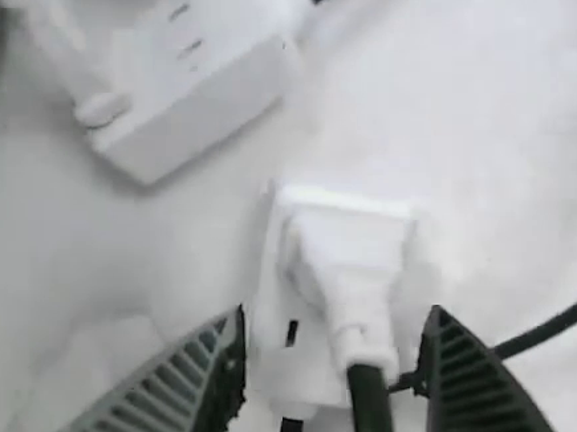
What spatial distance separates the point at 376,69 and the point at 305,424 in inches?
3.46

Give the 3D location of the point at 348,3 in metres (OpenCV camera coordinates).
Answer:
(0.014, -0.049, 0.139)

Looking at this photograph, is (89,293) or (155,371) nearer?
(155,371)

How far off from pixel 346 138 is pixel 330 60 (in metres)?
0.019

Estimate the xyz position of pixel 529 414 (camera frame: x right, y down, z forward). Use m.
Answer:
(0.038, 0.031, 0.097)

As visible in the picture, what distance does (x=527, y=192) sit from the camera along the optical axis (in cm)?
13.5

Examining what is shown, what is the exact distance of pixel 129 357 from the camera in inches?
5.93

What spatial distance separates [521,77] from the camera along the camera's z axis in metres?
0.132

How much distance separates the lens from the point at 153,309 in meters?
0.159

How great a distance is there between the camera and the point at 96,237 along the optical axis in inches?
6.30

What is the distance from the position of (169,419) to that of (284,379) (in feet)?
0.119

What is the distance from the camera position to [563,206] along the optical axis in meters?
0.134

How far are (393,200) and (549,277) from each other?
3.8cm

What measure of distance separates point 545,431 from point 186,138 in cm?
9.6

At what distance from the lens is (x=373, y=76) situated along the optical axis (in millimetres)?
138

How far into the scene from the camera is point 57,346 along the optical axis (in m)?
0.166

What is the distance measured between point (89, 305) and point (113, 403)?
0.222 feet

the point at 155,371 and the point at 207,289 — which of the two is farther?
the point at 207,289

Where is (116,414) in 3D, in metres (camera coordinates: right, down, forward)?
(-0.028, 0.032, 0.098)

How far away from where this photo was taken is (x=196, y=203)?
153 millimetres
